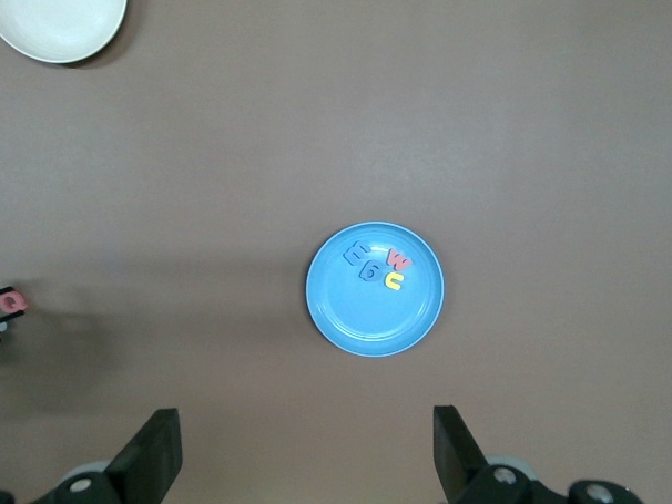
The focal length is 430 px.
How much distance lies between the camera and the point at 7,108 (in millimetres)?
612

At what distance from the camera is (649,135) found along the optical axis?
24.11 inches

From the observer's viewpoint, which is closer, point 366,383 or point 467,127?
point 467,127

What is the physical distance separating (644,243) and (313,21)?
0.579 m

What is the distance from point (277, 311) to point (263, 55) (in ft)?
1.208

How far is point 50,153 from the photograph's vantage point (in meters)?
0.619

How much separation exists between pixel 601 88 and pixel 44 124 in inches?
31.41

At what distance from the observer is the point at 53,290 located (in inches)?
25.26

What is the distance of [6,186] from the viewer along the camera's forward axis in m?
0.624

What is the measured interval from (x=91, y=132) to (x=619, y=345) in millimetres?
847

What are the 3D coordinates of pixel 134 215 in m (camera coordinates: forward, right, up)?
(0.628, -0.295, 0.054)

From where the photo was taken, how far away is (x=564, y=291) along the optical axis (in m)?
0.639

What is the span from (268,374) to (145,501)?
550 mm

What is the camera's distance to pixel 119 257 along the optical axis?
2.085ft

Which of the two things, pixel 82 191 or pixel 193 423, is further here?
pixel 193 423

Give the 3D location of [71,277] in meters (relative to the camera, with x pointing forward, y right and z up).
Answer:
(0.639, -0.397, -0.039)

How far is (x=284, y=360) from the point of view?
2.141 ft

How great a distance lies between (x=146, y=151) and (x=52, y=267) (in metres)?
0.228

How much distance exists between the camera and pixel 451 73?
0.604 meters

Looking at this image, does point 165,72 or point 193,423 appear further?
point 193,423

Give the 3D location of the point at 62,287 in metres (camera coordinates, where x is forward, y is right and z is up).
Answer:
(0.641, -0.412, -0.054)
